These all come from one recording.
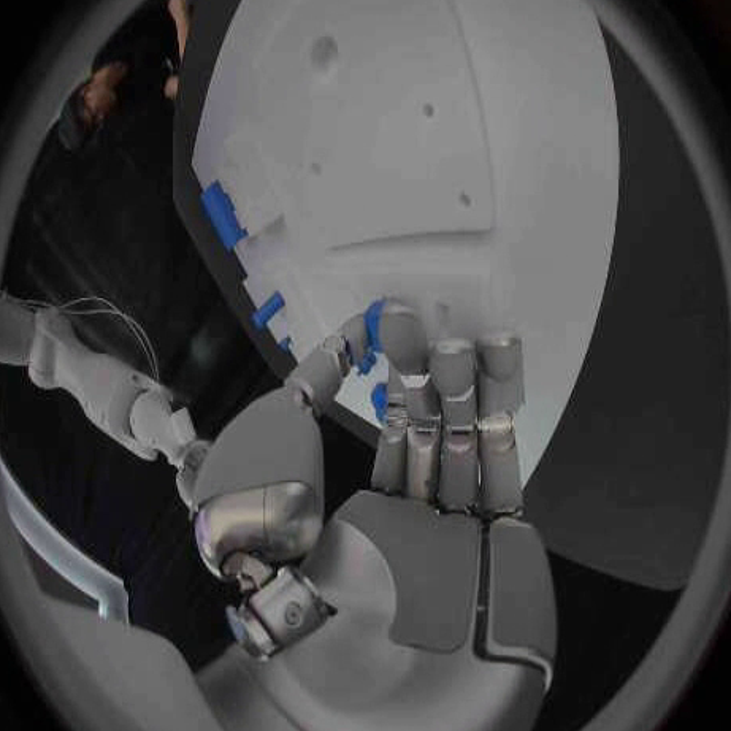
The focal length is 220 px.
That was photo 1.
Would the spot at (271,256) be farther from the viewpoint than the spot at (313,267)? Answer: yes
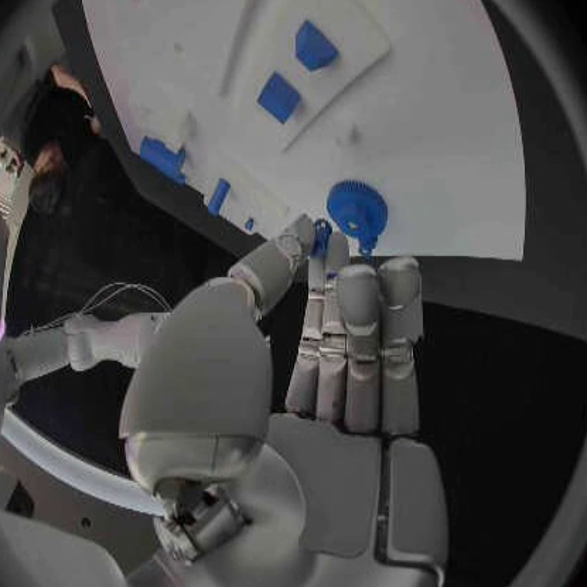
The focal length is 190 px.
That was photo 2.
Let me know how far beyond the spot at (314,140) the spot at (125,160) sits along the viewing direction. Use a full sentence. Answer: The range offset of the spot at (125,160) beyond the spot at (314,140) is 0.163 m.
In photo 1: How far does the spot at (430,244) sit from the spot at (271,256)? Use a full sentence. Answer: The straight-line distance between the spot at (271,256) and the spot at (430,244) is 0.175 m.
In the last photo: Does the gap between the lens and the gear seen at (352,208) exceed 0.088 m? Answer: yes
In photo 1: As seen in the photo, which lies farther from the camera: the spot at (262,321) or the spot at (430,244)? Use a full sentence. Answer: Ranking the spot at (262,321) and the spot at (430,244) by depth, the farther comes out as the spot at (262,321).
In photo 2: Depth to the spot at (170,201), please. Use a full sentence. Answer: The z-distance from the camera to the spot at (170,201) is 0.448 m.
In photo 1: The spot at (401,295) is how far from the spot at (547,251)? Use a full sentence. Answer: Measured point to point, the spot at (547,251) and the spot at (401,295) are 0.078 m apart.
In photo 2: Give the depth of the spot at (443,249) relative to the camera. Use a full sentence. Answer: Along the camera's viewing axis, the spot at (443,249) is 0.158 m out.
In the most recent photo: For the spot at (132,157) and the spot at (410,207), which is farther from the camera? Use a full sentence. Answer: Given the spot at (132,157) and the spot at (410,207), the farther one from the lens is the spot at (132,157).
